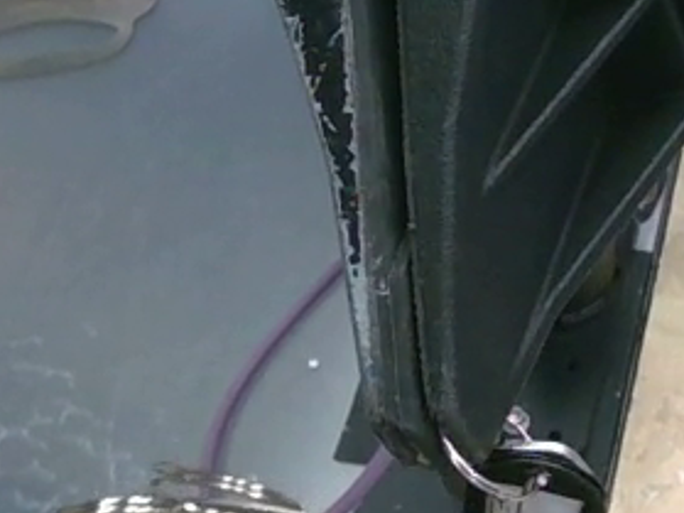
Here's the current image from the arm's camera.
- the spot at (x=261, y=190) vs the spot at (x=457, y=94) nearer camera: The spot at (x=457, y=94).
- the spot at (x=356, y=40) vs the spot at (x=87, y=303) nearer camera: The spot at (x=356, y=40).
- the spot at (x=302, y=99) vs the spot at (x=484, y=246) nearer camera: The spot at (x=484, y=246).
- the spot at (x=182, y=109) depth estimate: 69 cm.
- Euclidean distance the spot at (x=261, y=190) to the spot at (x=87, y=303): 11 cm.
